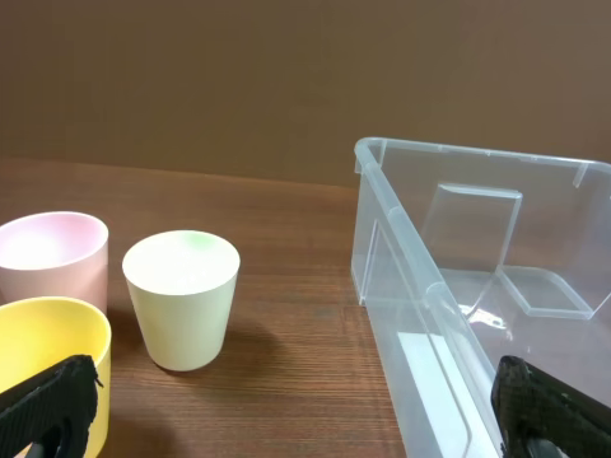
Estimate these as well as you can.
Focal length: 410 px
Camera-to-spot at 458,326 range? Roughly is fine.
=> approx. 0.18 m
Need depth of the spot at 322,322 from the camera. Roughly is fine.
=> approx. 0.37 m
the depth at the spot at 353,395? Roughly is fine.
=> approx. 0.30 m
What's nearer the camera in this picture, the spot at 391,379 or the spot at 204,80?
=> the spot at 391,379
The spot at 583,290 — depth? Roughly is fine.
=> approx. 0.43 m
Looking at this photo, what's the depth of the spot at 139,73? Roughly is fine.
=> approx. 0.53 m
